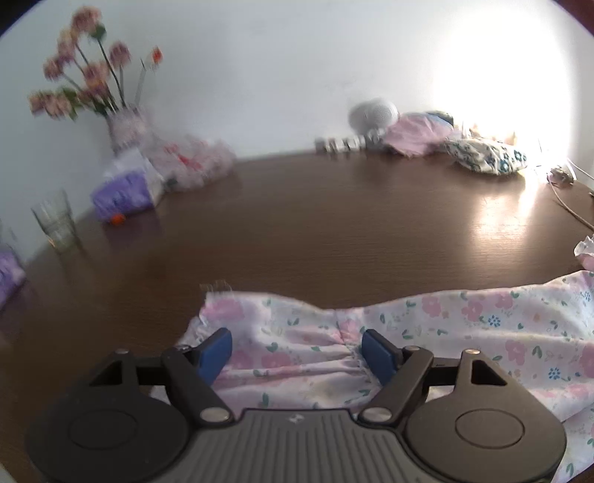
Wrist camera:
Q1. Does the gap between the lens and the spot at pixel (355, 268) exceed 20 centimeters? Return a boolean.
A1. true

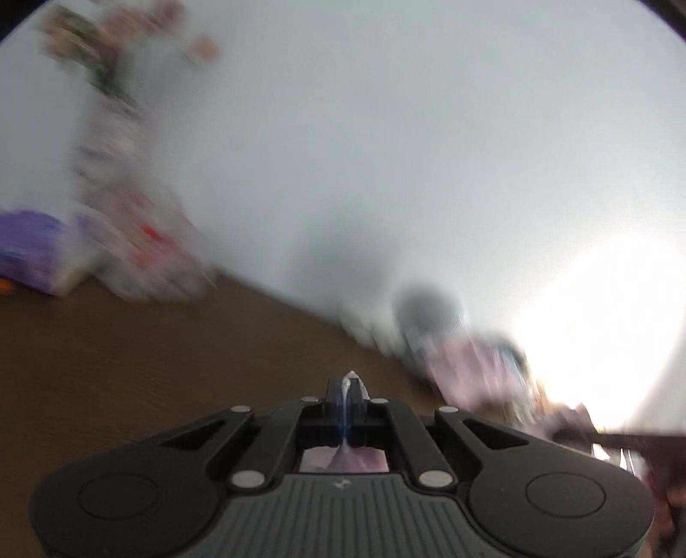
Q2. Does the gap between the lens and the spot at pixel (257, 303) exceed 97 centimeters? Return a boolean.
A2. false

